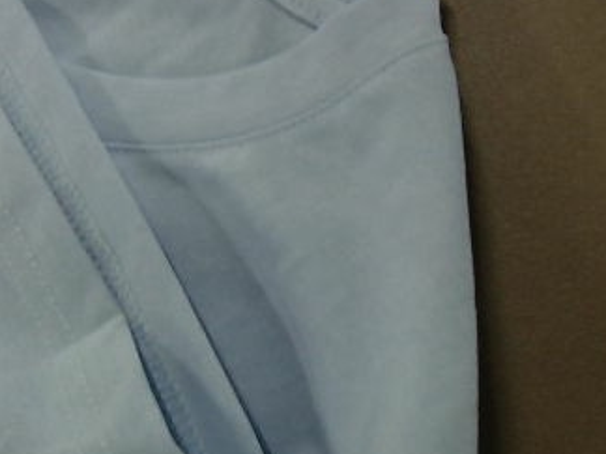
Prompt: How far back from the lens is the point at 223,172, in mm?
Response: 205

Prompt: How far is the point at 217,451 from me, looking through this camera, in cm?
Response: 19.2

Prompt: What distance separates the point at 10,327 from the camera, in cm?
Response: 21.1

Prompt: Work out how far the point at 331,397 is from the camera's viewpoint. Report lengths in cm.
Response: 18.9

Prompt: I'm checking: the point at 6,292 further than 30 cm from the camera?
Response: Nope

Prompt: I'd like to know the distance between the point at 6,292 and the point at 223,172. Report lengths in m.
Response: 0.062

